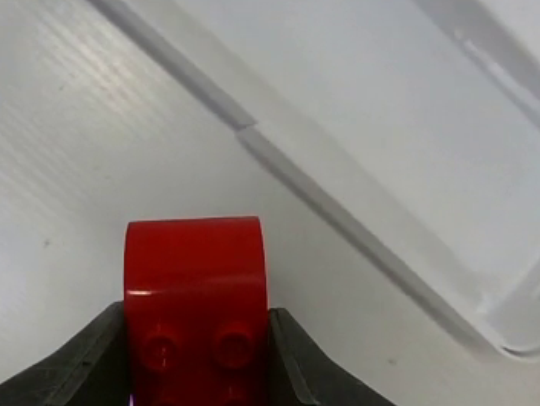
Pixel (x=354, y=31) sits 0.232 m from the camera.
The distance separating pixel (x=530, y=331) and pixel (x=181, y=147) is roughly 0.146 m.
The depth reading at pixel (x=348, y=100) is 0.234 m.
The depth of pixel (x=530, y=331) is 0.225 m.
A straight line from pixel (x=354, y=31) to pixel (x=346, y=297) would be 0.103 m long.
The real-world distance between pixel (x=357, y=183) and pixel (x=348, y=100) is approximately 0.032 m.
